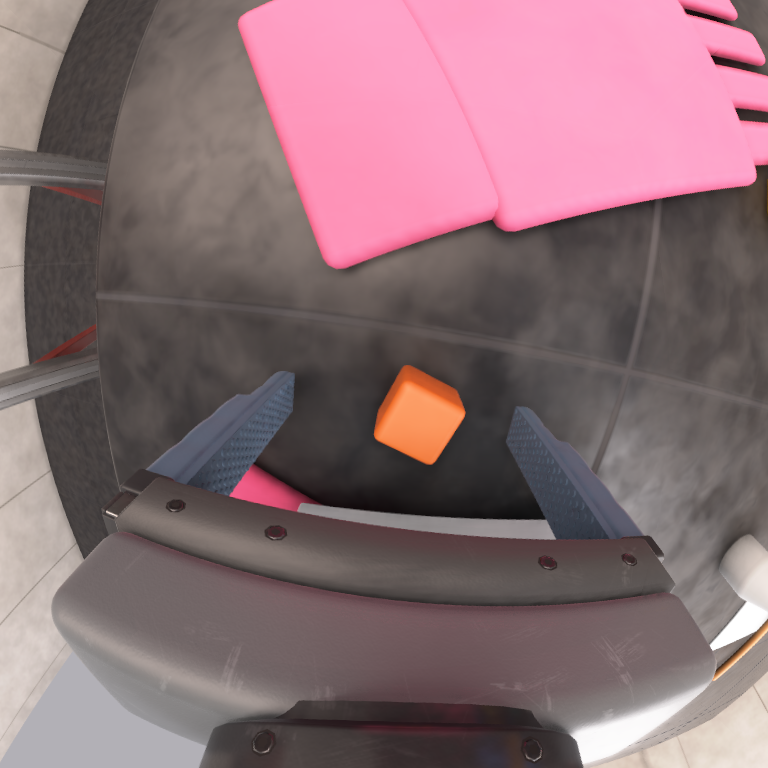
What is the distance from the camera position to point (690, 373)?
0.205 metres

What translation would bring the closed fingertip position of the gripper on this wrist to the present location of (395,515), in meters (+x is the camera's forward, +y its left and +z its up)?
(0.014, 0.004, -0.069)

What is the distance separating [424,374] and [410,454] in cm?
4.8

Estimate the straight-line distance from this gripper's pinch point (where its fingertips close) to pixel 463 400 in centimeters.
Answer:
4.1

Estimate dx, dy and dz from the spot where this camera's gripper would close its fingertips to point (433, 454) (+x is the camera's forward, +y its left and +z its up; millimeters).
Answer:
(-15, -15, -24)

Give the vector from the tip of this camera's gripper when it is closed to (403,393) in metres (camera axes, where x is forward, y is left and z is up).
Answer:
(-0.024, 0.001, 0.010)

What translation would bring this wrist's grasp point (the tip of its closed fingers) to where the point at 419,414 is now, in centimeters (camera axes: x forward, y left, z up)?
(-2.2, -0.7, -0.1)

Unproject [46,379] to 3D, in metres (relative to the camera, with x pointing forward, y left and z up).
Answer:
(0.452, 0.603, 0.008)

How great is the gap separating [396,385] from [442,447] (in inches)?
1.66

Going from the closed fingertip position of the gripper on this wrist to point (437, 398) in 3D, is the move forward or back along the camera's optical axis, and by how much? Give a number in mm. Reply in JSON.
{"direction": "back", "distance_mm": 24}

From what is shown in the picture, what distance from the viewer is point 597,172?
0.506 ft

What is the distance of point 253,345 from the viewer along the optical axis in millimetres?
219

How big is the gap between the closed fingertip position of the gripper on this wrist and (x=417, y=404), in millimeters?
24

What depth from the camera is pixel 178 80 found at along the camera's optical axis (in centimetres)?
16.3

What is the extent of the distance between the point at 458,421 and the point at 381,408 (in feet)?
0.160

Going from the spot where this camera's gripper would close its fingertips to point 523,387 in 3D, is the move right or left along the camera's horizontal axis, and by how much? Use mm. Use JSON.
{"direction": "right", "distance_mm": 76}

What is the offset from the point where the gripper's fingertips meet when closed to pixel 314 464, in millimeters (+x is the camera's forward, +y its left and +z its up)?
(35, 59, -41)

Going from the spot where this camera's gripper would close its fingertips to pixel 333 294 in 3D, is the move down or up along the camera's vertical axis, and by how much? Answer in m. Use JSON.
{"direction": "up", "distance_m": 0.067}

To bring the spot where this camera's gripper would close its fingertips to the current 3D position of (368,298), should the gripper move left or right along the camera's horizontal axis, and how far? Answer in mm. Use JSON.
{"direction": "left", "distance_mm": 20}

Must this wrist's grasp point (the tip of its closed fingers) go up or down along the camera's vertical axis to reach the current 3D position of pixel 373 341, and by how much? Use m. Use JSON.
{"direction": "up", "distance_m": 0.040}
